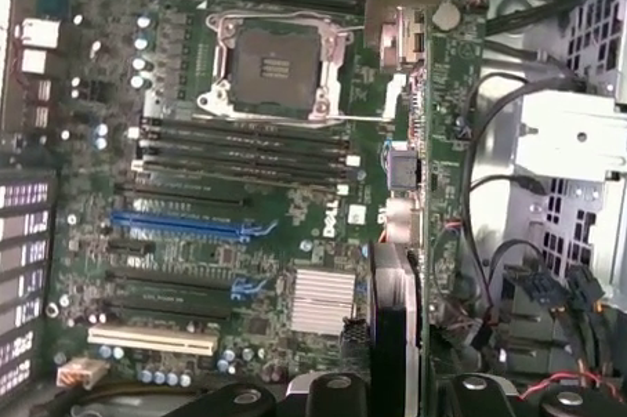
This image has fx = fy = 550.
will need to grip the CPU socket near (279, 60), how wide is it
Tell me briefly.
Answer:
The CPU socket near (279, 60) is approximately 0.086 meters in width.
